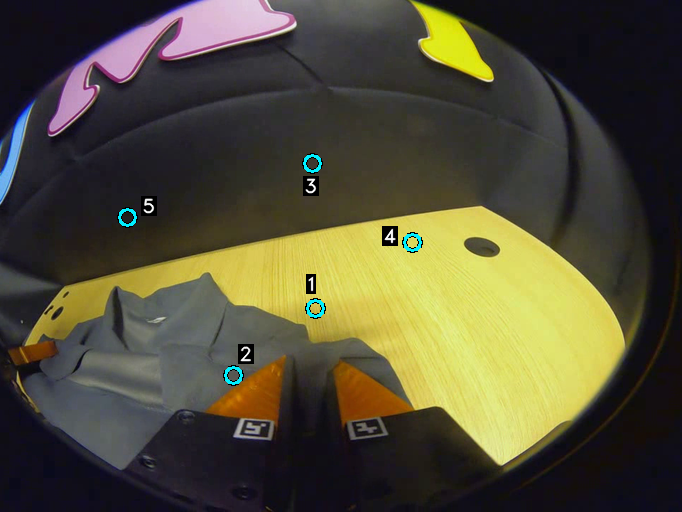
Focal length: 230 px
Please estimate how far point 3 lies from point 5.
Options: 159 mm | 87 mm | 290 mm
290 mm
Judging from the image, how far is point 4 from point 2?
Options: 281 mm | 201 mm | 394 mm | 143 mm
281 mm
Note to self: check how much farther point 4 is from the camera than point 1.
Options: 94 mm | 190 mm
94 mm
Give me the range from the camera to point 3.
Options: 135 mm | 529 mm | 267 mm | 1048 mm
267 mm
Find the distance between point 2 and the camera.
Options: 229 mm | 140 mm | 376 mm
140 mm
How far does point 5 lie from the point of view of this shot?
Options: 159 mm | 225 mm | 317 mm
225 mm
